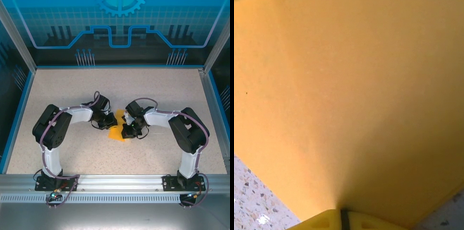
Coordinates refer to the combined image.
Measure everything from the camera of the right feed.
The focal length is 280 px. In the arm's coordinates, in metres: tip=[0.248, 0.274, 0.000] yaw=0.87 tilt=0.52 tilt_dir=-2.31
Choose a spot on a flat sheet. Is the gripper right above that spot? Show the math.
Flat sheet: at (386, 84)
Spot straight below the gripper: (348, 224)
Error right in the image ≈ 0.011 m
Error up in the image ≈ 0.052 m
Image right, in the arm's axes = (cos(yaw), sin(yaw)) = (cos(0.87), sin(0.87)) = (0.645, 0.764)
Image up, in the arm's axes = (-sin(yaw), cos(yaw)) = (-0.764, 0.645)
Move = error right × image right + error up × image up = 0.011 × (0.645, 0.764) + 0.052 × (-0.764, 0.645) = (-0.033, 0.042) m
Goal = tip + move = (0.248, 0.274) + (-0.033, 0.042) = (0.215, 0.316) m
Distance to move = √((-0.033)² + 0.042²) = 0.053 m
Lined up (within 0.02 m)? 0.053 ≥ 0.02, so no
